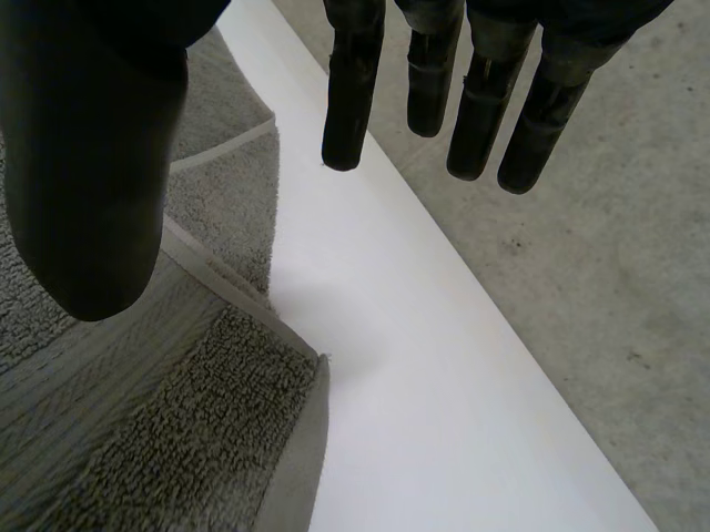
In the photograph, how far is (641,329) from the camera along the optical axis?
1.809 ft

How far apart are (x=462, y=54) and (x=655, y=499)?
660 mm

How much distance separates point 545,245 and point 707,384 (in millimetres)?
247

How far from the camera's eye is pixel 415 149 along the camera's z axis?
70.1 cm

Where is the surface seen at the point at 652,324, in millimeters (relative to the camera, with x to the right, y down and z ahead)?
(380, 78, 545)

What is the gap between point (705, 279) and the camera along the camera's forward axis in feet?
1.694

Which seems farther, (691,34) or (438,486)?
(691,34)

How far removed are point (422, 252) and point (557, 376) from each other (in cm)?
26.1

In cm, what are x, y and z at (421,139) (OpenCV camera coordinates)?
(11.1, -19.6, 69.4)

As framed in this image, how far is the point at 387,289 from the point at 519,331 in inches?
10.60

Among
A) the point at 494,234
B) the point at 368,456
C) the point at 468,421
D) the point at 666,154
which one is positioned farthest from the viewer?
the point at 494,234

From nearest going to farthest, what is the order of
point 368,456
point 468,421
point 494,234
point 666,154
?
1. point 368,456
2. point 468,421
3. point 666,154
4. point 494,234

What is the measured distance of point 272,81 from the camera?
59.0 cm

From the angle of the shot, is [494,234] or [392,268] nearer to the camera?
[392,268]

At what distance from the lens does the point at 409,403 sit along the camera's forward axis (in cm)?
39.9

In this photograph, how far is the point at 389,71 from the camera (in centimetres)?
71.7

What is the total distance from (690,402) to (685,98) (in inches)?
14.55

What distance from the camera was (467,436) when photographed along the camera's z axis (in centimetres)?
43.0

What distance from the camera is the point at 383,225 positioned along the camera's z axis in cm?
54.1

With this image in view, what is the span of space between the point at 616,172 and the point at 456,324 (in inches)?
11.42

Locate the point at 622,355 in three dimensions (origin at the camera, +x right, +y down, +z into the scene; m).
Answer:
(0.353, 0.121, 0.563)

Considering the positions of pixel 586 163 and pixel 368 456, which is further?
pixel 586 163

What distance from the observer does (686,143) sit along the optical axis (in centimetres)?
52.0
